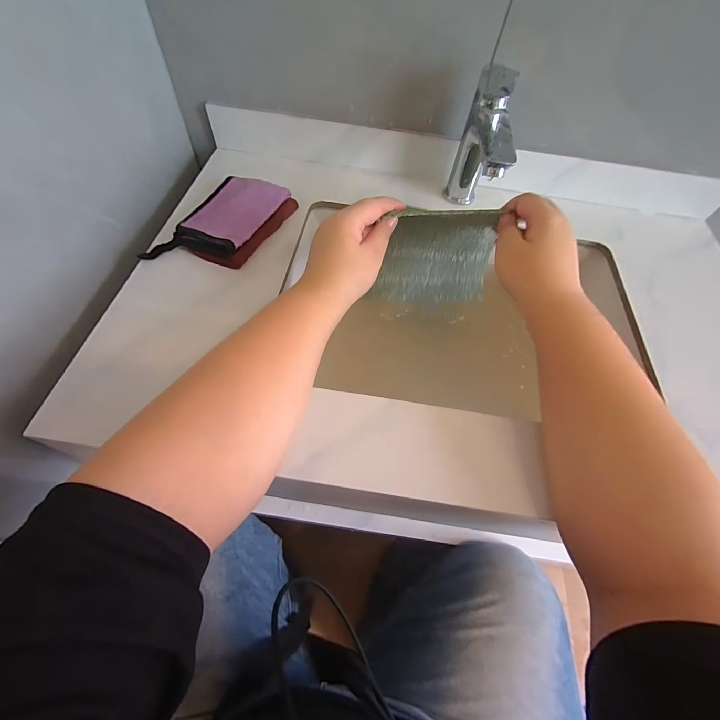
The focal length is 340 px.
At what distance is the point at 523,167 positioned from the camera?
54.7 centimetres

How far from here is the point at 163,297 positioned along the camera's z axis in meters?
0.39

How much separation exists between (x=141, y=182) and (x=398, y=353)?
42.3 cm

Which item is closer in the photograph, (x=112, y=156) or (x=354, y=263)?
(x=354, y=263)

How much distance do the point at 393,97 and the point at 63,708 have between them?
63.2 cm

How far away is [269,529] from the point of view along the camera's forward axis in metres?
0.64

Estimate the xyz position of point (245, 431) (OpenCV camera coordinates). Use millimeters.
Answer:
(-86, 54, 254)

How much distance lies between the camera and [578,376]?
29.4 cm

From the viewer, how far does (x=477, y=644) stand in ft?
1.50

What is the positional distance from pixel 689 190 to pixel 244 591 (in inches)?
35.40

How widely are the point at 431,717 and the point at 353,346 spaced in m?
0.47

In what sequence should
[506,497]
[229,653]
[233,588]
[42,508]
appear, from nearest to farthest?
1. [42,508]
2. [506,497]
3. [229,653]
4. [233,588]

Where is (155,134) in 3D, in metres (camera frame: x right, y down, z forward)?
(-0.286, -0.314, 0.468)

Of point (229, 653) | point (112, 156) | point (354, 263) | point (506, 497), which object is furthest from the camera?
point (229, 653)

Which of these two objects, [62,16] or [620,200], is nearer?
[62,16]

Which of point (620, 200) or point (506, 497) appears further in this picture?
point (620, 200)

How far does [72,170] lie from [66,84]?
7.9cm

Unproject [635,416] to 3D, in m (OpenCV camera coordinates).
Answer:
(0.211, 0.043, 0.257)

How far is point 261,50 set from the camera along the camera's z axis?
0.46 meters

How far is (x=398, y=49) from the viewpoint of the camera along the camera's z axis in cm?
42.4

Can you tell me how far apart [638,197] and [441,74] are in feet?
1.22

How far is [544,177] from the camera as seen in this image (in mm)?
542

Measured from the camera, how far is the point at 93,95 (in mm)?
364
